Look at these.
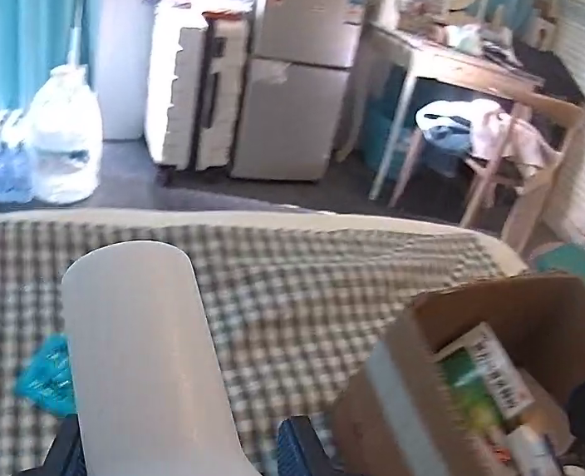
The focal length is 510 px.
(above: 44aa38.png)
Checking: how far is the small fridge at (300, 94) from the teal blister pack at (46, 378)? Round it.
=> 1.6 metres.
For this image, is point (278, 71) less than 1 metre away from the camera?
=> Nope.
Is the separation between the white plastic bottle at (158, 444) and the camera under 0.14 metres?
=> Yep.
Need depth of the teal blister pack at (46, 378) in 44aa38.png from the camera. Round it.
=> 0.4 metres.
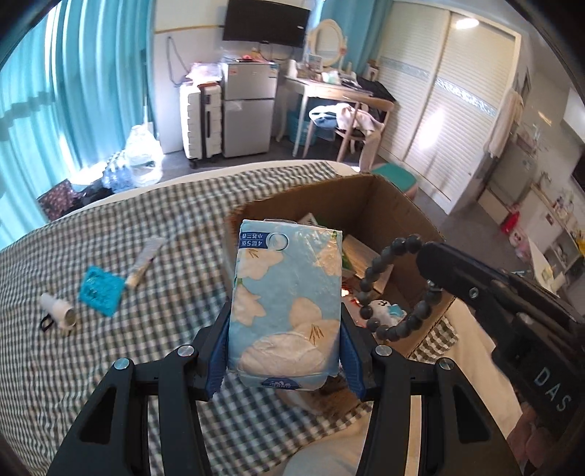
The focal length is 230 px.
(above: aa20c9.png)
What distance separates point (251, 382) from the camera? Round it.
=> 0.1 metres.
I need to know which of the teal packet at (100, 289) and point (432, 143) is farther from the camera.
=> Point (432, 143).
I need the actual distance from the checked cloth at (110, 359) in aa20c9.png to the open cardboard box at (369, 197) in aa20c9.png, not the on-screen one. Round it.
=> 0.5 metres.
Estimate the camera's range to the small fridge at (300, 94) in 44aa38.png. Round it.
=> 1.9 metres.
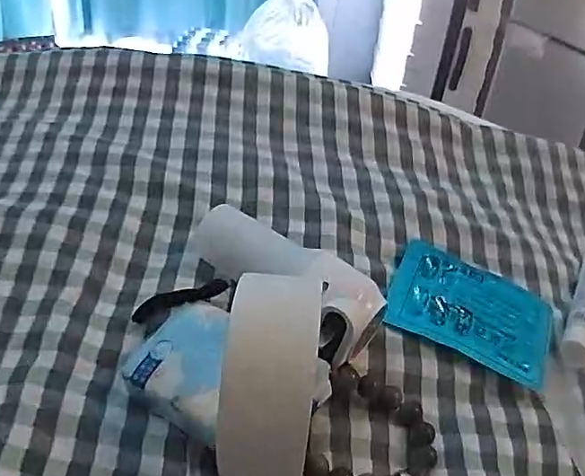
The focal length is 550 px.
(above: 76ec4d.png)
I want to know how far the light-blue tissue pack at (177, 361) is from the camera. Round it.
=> 0.2 metres.
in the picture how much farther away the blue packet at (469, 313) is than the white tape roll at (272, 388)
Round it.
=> 0.1 metres.
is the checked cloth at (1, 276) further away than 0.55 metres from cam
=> Nope.
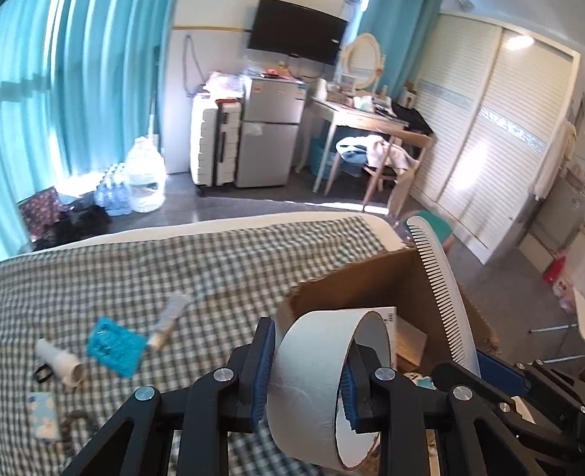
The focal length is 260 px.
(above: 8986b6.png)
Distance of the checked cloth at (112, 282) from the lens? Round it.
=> 0.4 metres.
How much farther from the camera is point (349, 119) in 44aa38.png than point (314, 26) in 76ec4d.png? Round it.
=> 0.9 metres.
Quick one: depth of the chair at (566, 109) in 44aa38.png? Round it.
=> 1.6 metres.
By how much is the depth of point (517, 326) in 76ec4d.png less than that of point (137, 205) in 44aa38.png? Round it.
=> 1.4 metres.
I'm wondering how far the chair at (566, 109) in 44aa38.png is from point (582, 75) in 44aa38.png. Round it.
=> 1.0 metres.
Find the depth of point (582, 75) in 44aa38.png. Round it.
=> 2.2 metres.
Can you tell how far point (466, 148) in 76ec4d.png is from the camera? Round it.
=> 0.4 metres.
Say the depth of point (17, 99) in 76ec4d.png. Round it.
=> 0.4 metres.
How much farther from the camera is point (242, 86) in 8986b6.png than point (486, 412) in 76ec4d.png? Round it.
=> 1.2 metres.
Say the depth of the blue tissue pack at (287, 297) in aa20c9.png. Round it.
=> 0.1 metres.
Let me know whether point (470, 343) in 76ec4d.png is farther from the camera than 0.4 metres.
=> Nope.
